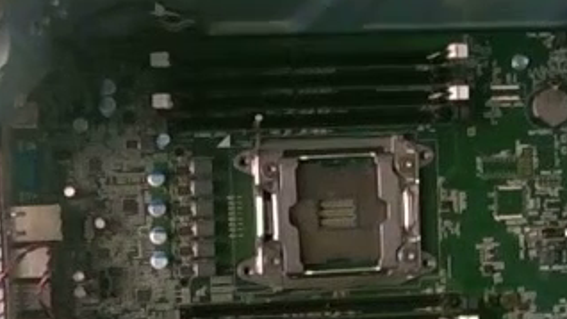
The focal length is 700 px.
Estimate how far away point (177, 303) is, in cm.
35.9
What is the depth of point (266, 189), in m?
0.356
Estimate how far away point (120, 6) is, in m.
0.294
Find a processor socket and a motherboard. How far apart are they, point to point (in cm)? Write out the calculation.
Processor socket: pixel (336, 200), depth ≈ 35.8 cm
Motherboard: pixel (328, 239), depth ≈ 35.9 cm
Difference across the image ≈ 2.0 cm
Depth difference = 35.9 - 35.8 = 0.1 cm
Straight-line distance = √(difference across the image² + depth difference²) = √(2.0² + 0.1²) = 2.0 cm
